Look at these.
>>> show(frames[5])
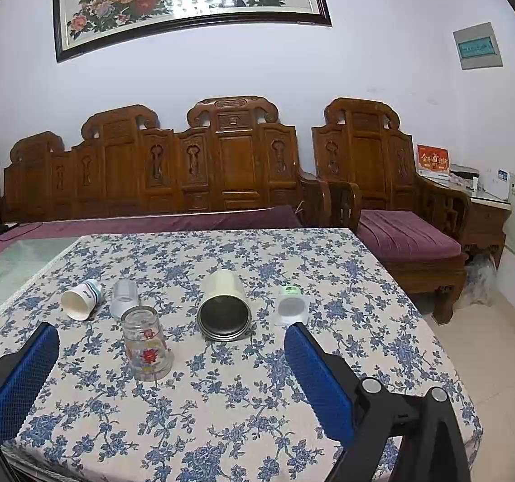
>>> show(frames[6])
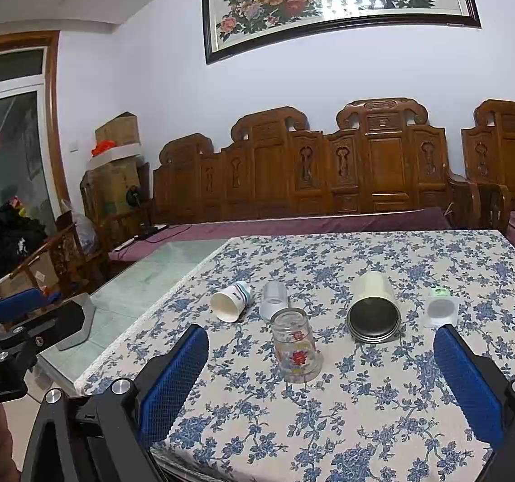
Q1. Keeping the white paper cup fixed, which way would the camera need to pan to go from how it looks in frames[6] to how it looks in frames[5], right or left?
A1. right

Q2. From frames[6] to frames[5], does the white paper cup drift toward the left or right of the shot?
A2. left

